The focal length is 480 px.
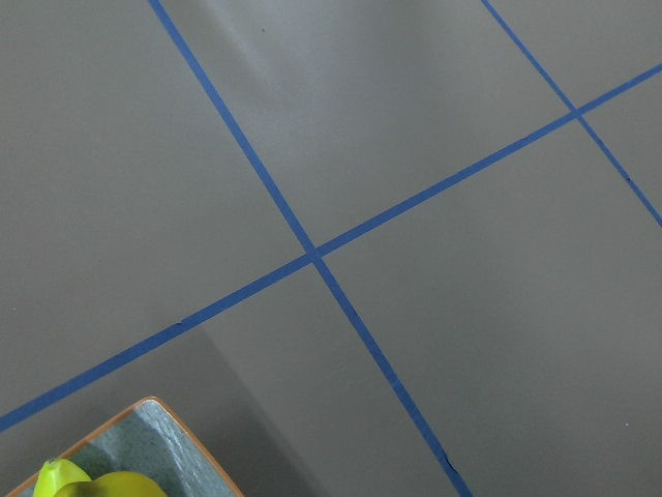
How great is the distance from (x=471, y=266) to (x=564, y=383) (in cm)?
14.4

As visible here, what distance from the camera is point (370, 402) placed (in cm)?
41.8

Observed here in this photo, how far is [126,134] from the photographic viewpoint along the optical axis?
0.45 m

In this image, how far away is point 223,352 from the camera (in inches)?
15.82

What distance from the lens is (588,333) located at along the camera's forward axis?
0.50m

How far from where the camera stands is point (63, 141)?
1.408ft

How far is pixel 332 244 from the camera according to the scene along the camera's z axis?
0.46 metres

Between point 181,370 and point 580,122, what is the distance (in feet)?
1.80

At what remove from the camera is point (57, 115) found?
436mm

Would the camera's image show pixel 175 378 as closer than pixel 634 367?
Yes

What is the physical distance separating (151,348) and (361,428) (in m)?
0.19

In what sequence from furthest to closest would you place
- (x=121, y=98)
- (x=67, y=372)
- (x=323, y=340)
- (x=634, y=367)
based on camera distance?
(x=634, y=367) → (x=121, y=98) → (x=323, y=340) → (x=67, y=372)

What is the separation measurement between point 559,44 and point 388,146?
32.3 centimetres

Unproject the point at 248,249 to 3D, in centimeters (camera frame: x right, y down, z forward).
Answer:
(-7.5, -0.1, 43.8)

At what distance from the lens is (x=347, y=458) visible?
0.40 meters

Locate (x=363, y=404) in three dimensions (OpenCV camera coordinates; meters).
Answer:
(0.028, 0.133, 0.416)

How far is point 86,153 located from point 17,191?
0.06 metres

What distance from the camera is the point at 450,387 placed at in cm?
44.0

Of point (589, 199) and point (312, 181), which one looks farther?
point (589, 199)

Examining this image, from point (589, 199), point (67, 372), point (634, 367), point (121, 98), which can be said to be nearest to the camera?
point (67, 372)

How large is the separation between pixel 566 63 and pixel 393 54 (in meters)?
0.25

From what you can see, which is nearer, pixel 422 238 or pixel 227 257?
pixel 227 257

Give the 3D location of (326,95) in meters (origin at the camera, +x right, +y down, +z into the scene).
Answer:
(-0.005, -0.167, 0.518)
